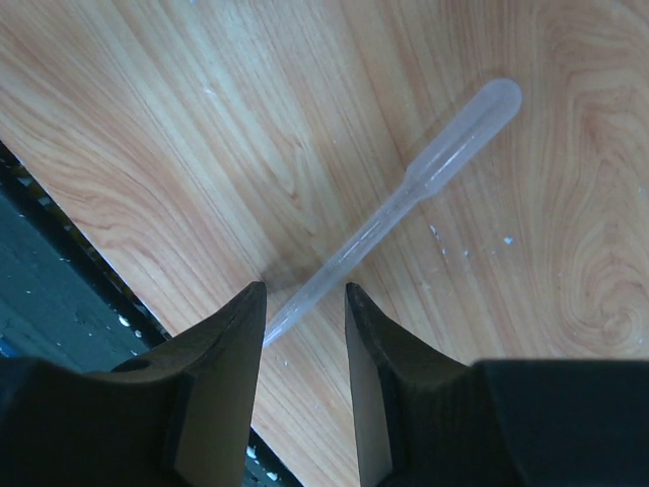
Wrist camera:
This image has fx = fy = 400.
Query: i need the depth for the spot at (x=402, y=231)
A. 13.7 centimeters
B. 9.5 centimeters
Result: A. 13.7 centimeters
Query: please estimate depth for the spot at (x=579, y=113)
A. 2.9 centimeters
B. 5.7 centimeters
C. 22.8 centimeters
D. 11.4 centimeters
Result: D. 11.4 centimeters
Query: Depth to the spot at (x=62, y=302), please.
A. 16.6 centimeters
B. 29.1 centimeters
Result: A. 16.6 centimeters
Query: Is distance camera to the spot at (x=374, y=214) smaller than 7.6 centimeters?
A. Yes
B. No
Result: B. No
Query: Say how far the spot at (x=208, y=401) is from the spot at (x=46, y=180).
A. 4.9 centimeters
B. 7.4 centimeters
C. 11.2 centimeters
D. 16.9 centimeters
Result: C. 11.2 centimeters
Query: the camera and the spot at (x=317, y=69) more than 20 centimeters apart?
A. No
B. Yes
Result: A. No
